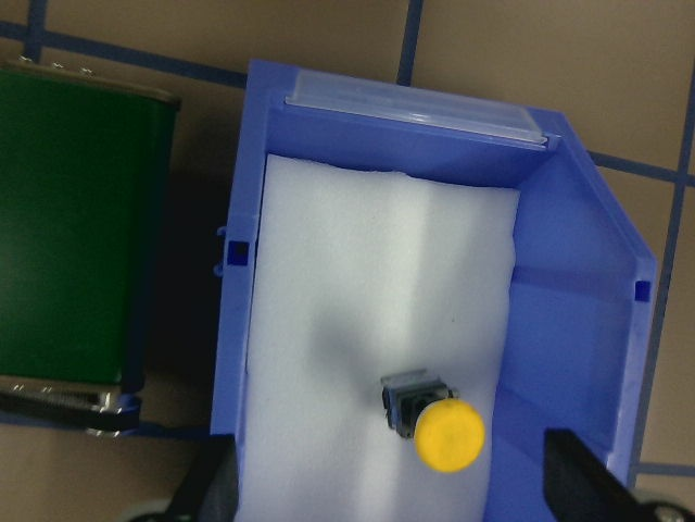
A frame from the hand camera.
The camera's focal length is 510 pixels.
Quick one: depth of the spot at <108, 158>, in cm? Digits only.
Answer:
26.2
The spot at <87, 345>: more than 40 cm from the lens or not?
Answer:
Nope
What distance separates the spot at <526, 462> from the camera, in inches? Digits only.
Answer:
12.4
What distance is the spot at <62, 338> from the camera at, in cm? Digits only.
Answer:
26.1
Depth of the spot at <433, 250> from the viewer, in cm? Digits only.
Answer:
33.9
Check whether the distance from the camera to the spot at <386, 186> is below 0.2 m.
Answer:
Nope
